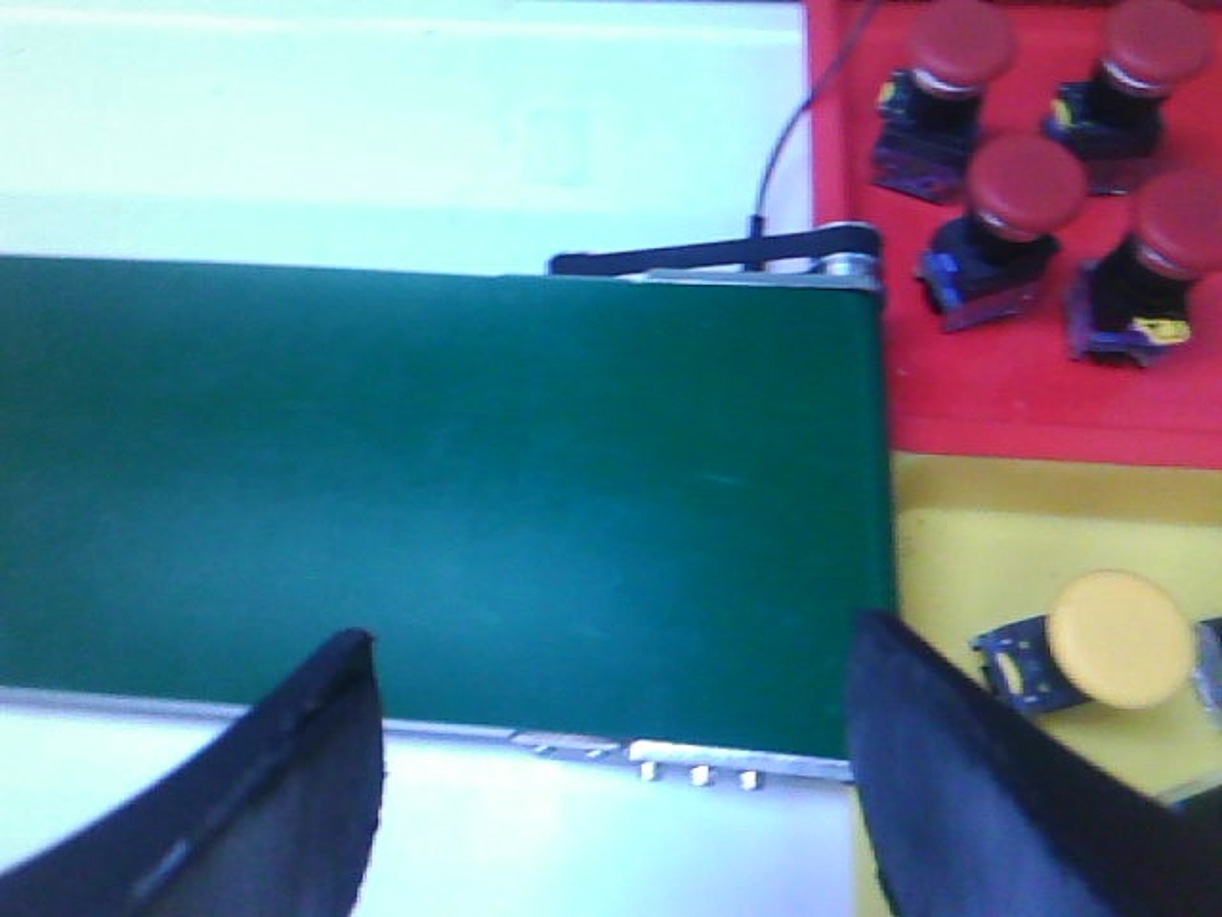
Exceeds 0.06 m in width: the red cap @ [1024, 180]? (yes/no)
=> No.
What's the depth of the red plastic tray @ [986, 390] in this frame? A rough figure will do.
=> That's 37 cm.
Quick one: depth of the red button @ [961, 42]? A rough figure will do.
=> Roughly 34 cm.
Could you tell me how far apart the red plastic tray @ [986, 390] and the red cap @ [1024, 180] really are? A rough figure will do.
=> Roughly 9 cm.
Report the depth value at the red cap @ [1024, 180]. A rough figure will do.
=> Maybe 32 cm.
